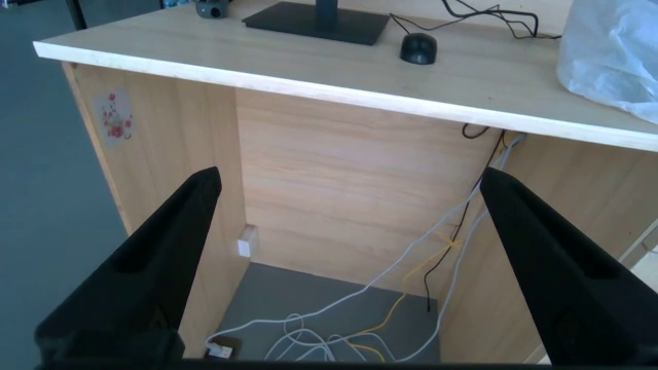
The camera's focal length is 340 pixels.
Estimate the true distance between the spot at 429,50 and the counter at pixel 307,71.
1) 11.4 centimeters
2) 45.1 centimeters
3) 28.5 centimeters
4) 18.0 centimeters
4
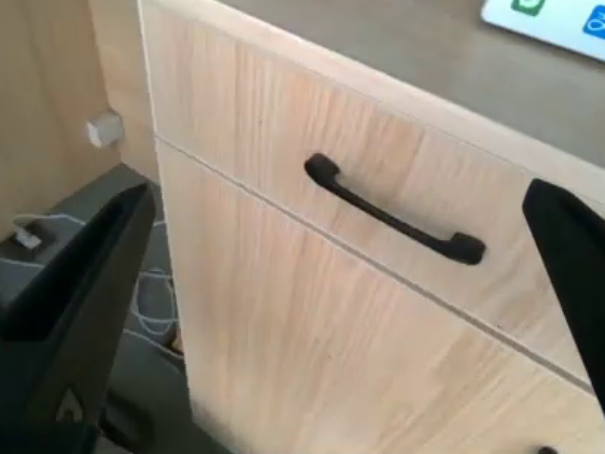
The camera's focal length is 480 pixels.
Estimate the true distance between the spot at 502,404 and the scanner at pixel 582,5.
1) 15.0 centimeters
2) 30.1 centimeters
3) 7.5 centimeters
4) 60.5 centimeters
2
